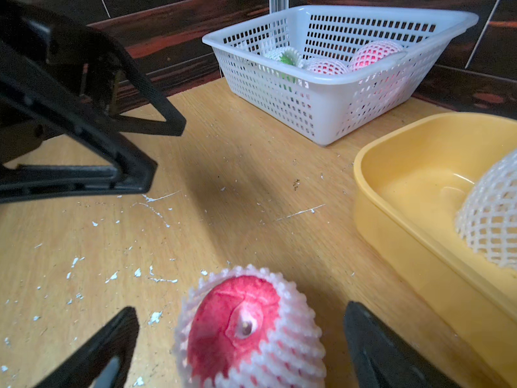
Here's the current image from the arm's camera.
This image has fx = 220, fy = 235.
Query: How big is the gap between the gripper tips and the white perforated plastic basket near (322, 105)? Give it in inches.
Result: 9.2 inches
